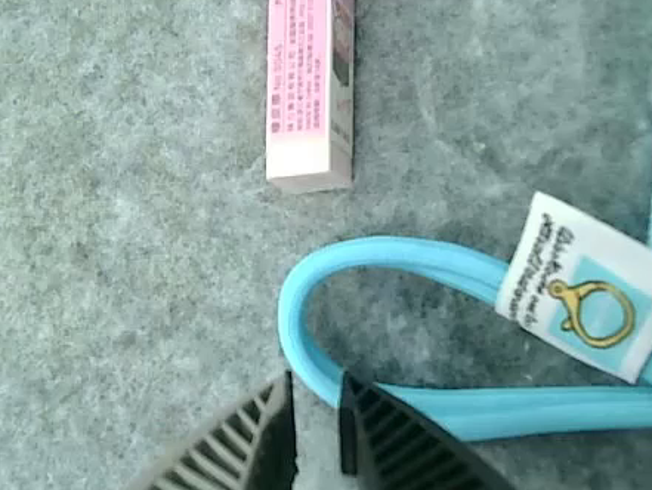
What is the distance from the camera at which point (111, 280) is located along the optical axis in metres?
0.171

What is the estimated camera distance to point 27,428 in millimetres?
174

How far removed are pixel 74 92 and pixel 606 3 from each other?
13.4 cm

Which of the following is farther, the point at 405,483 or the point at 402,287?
the point at 402,287

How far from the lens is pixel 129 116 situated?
17.8 centimetres

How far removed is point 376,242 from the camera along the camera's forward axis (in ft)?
0.444

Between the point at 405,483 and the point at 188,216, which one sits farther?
the point at 188,216

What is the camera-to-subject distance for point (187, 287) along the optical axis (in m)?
0.162

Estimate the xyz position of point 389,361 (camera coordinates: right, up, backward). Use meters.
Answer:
(0.014, -0.025, -0.141)

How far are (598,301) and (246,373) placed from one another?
79 millimetres

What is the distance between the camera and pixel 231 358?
0.507 feet

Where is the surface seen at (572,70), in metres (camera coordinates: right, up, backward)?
(0.050, 0.035, -0.137)

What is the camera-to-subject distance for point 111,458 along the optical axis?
162 mm

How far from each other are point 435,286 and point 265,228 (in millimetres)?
43

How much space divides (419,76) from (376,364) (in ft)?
0.209

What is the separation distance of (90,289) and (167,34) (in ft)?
0.223

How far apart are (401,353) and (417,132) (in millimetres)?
48

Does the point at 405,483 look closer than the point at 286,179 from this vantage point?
Yes

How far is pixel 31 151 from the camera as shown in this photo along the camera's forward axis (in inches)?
7.43

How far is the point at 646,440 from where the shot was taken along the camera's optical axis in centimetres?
12.1

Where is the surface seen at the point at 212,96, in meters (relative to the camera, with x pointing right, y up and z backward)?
(-0.028, 0.036, -0.169)
